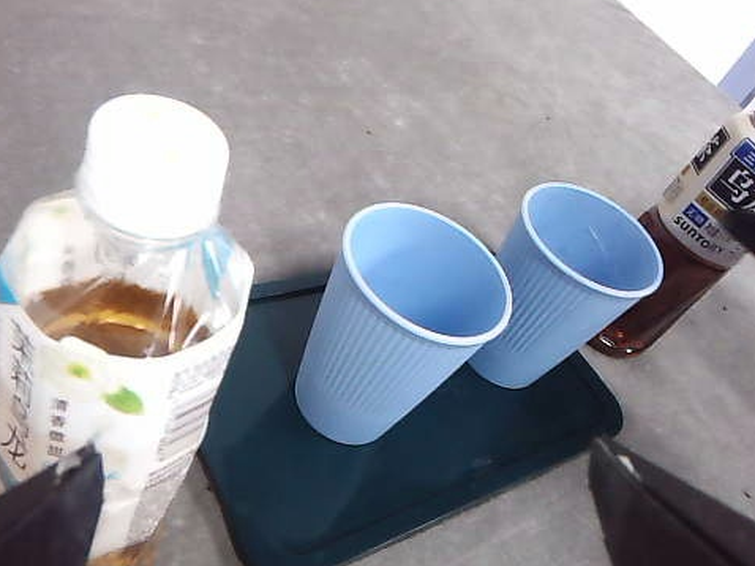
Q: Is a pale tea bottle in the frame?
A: yes
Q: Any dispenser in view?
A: no
